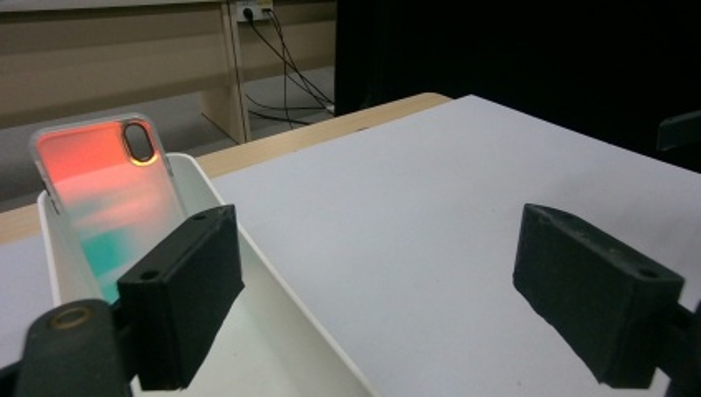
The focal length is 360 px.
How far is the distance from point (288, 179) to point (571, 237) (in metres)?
0.367

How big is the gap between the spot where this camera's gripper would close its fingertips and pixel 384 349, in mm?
170

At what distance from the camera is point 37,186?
1488mm

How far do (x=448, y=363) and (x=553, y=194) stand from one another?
0.274 m

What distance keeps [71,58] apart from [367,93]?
3.589ft

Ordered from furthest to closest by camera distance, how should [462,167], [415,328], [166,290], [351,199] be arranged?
[462,167], [351,199], [415,328], [166,290]

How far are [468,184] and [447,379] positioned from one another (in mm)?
253

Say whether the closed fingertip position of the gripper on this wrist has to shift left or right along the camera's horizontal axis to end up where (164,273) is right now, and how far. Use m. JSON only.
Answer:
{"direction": "left", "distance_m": 0.044}

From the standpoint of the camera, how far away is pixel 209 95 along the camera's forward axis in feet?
6.096

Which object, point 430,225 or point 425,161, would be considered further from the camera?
point 425,161

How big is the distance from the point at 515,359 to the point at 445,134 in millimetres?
358

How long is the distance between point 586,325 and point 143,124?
280mm

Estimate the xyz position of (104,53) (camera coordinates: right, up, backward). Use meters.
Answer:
(-0.869, 0.514, -1.267)

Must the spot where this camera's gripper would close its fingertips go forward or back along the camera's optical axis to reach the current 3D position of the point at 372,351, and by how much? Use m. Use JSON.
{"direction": "forward", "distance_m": 0.135}

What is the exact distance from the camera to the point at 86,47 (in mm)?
1228

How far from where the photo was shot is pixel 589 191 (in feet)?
1.412

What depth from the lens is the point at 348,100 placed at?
1.605 meters

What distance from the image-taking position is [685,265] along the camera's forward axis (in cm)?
33.4

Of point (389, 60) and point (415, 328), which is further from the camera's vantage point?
point (389, 60)

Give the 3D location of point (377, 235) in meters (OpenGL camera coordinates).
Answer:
(0.028, -0.037, -0.348)

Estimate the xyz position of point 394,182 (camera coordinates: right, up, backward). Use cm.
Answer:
(5.5, 1.8, -42.7)

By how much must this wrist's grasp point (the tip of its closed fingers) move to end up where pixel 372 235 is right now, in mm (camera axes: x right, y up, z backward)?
(13, -30, -235)

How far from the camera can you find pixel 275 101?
7.253 ft

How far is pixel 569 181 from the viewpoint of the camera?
1.467ft

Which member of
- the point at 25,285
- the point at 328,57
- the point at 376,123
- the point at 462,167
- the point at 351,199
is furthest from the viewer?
the point at 328,57

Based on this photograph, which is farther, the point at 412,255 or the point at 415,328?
the point at 412,255

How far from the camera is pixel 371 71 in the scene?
4.905 ft
